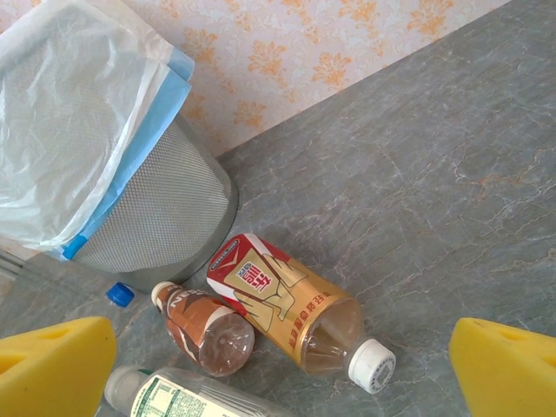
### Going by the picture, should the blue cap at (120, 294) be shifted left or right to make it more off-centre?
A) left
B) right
A)

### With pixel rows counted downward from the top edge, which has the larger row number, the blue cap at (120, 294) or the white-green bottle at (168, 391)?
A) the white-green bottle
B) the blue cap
A)

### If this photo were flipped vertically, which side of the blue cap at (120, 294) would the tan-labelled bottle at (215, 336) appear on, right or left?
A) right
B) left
A)

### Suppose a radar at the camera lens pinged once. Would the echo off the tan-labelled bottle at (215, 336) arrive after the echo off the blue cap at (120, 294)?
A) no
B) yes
A)

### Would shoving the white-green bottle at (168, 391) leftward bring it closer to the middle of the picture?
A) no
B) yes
A)

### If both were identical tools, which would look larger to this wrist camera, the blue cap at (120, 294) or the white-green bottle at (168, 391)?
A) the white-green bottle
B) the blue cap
A)

